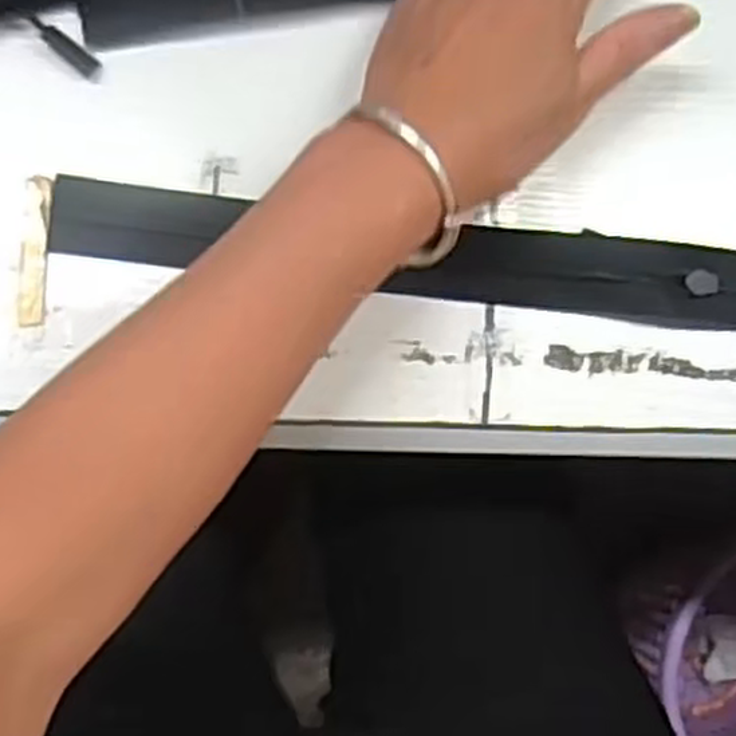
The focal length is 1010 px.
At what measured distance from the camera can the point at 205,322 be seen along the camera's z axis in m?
0.313

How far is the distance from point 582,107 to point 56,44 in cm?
20.6

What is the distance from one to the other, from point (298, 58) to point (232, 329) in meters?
0.148

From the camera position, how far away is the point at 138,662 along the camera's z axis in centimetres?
56.8

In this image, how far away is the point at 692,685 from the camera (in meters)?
1.127

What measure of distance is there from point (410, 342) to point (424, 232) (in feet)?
0.227

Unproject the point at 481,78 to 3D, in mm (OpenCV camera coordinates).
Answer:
(39, -101, 358)

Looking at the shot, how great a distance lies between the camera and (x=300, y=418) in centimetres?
40.6

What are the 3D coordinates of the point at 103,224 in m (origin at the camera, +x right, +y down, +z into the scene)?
(-0.107, -0.057, 0.403)

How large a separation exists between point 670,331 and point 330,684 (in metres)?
0.288

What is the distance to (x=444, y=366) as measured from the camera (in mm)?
410

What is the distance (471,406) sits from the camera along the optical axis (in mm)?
410

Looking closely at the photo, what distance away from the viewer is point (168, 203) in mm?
406

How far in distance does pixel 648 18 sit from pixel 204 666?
41.0 cm

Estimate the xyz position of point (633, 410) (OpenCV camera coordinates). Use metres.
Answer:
(0.108, 0.018, 0.416)

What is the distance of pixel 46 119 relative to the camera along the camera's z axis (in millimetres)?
399

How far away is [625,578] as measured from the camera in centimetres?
102.3
